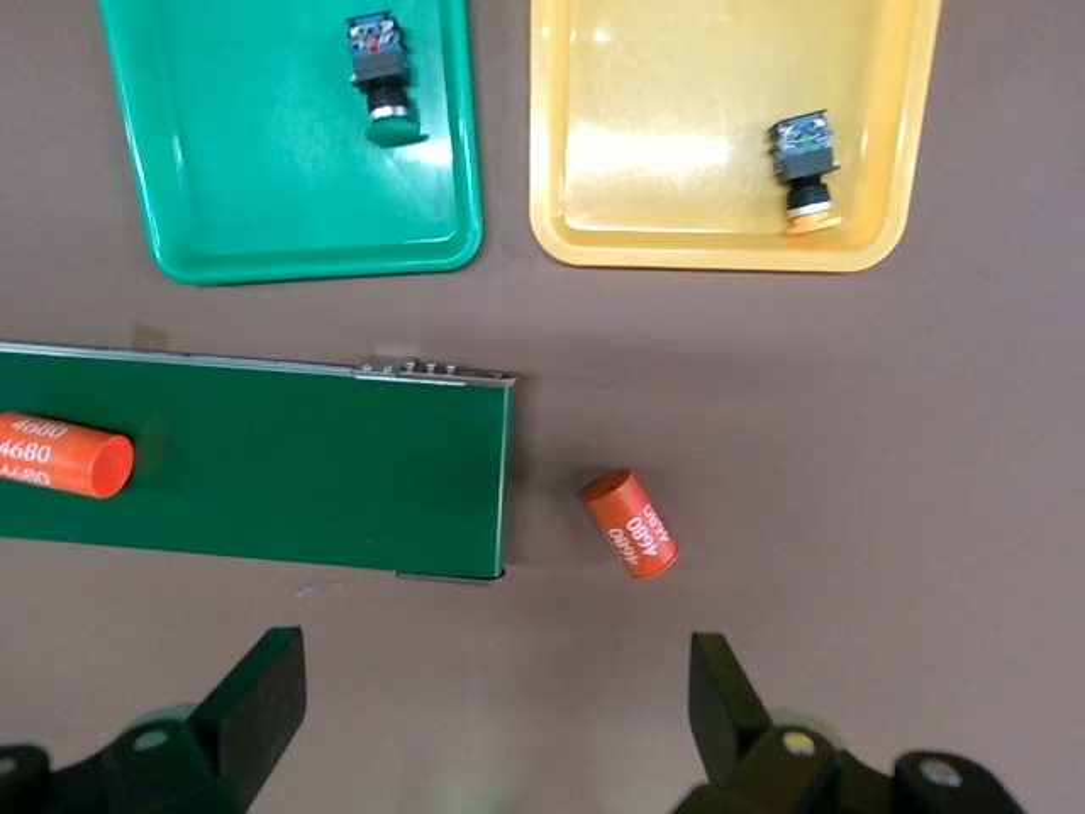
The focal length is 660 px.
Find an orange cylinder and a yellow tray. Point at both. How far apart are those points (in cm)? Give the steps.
Orange cylinder: pixel (46, 453), depth ≈ 45.5 cm
Yellow tray: pixel (656, 97), depth ≈ 46.8 cm
Difference across the image ≈ 49.9 cm
Depth difference = 46.8 − 45.5 = 1.3 cm
Total distance = √(difference across the image² + depth difference²) = √(49.9² + 1.3²) = 49.9 cm
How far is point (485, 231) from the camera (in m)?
0.500
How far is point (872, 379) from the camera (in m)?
0.516
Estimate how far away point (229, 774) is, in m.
0.114
